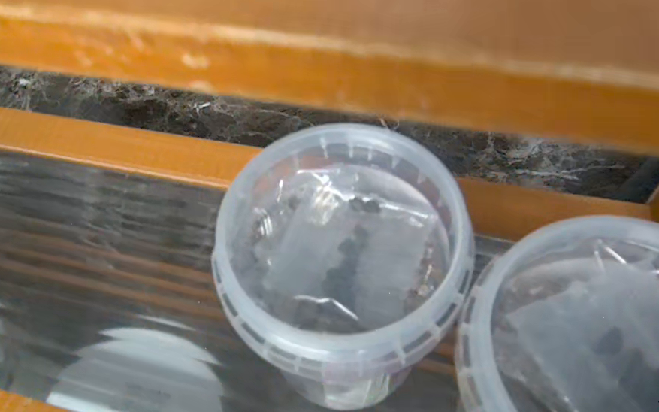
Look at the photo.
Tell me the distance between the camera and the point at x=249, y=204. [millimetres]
140 millimeters.
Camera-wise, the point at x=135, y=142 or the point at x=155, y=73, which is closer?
The point at x=155, y=73.
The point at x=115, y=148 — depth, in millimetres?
236 millimeters.
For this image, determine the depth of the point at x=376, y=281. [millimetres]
130 millimeters.
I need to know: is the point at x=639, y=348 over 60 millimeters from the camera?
Yes.
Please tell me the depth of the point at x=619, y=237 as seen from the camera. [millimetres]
128 millimeters.
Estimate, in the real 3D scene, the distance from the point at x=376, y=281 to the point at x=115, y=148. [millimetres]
162 millimeters.
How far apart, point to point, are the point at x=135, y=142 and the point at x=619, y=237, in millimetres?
198 millimeters.
